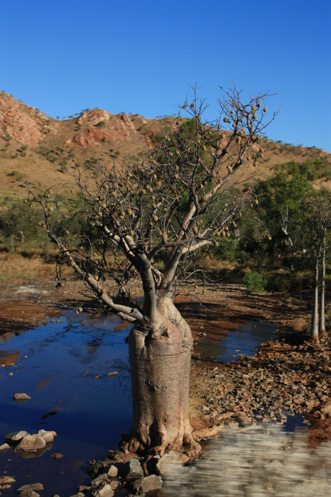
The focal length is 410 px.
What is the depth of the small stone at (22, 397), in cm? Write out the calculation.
Opposite edges: (13, 397), (30, 397)
Actual size ~ 28.7 cm
Size in pixels = 30 - 13 = 17 px
Depth = focal length * actual size / size in pixels = 410 * 28.7 / 17 = 692.2 cm
